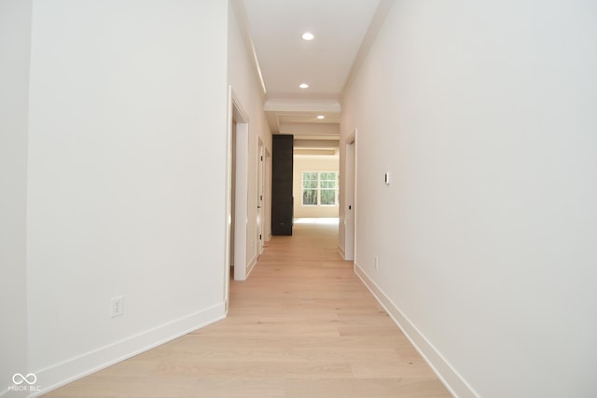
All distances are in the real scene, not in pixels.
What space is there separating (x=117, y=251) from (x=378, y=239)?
2.27 meters

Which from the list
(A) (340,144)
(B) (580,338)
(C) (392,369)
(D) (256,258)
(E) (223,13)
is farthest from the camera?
(A) (340,144)

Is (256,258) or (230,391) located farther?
(256,258)

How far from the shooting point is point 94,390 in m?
1.53

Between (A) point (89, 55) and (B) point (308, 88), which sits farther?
(B) point (308, 88)

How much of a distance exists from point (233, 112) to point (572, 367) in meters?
3.17

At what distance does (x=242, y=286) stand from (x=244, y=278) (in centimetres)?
25

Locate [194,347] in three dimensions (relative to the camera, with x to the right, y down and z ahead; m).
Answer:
(-0.72, 1.02, 1.96)

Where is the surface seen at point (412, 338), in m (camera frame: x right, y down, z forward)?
(0.82, 1.01, 2.05)

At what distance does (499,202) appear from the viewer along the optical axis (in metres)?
1.20

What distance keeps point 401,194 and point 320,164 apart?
1107 cm

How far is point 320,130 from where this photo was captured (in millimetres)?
7133

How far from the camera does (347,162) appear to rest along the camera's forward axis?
15.4 feet

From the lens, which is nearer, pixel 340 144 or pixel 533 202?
pixel 533 202

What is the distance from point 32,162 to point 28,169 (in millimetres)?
38

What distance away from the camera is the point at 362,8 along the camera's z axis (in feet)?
8.91

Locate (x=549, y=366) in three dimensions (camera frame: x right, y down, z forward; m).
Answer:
(0.87, 0.58, 0.98)

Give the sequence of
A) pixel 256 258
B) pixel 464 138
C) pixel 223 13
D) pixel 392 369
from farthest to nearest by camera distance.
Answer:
pixel 256 258 > pixel 223 13 > pixel 392 369 > pixel 464 138

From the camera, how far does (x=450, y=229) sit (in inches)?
62.7

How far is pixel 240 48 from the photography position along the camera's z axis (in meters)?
3.06

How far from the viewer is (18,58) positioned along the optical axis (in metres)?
1.43

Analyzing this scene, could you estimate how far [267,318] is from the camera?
2.45 metres

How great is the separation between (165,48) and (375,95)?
2036 millimetres
